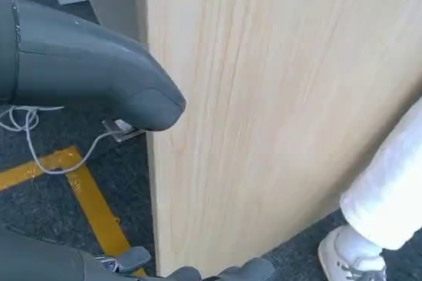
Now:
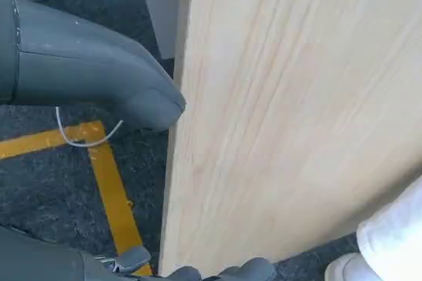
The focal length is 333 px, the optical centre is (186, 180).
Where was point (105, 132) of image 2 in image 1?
[81, 155]
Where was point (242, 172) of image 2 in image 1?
[220, 154]
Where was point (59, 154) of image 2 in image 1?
[38, 185]
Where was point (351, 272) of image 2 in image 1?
[342, 244]
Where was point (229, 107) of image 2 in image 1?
[196, 87]
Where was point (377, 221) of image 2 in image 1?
[356, 188]
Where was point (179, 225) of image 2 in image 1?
[170, 218]
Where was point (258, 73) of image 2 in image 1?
[218, 49]
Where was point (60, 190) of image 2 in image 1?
[44, 219]
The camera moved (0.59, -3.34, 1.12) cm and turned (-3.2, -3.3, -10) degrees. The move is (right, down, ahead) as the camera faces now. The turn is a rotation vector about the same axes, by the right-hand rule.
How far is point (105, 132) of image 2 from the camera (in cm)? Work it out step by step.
In image 1: (81, 155)
Lens distortion: small
Corrected for the turn = (81, 155) rotated by (3.2, 3.3, 10) degrees = (108, 121)
Shift in y = 121 - 132 = -11 px
Pixels from centre = 121 - 180 = -59 px
Depth = (focal length * move down - pixels from centre * move ahead) / shift = (333 * (-3.34) - (-59) * 1.12) / (-11) = (-1112.22 - (-66.08)) / (-11) = -1046.14 / (-11) = 95.1 cm
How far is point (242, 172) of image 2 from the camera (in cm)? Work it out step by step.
In image 1: (220, 154)
Lens distortion: small
Corrected for the turn = (220, 154) rotated by (3.2, 3.3, 10) degrees = (245, 143)
Shift in y = 143 - 172 = -29 px
Pixels from centre = 143 - 180 = -37 px
Depth = (focal length * move down - pixels from centre * move ahead) / shift = (333 * (-3.34) - (-37) * 1.12) / (-29) = (-1112.22 - (-41.44)) / (-29) = -1070.78 / (-29) = 36.9 cm
